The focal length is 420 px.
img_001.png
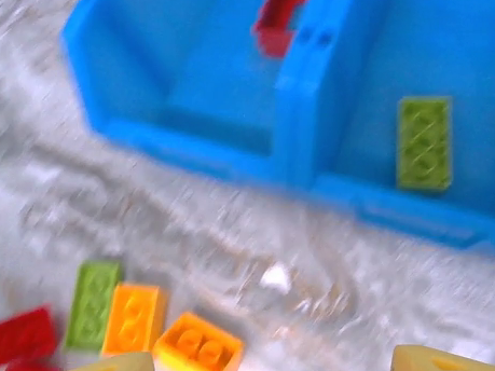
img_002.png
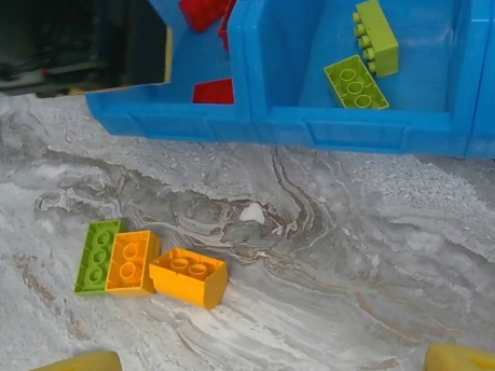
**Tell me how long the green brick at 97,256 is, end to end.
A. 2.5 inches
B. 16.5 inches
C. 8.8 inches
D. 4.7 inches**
A.

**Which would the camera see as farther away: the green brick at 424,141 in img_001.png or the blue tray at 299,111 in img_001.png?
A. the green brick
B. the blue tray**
A.

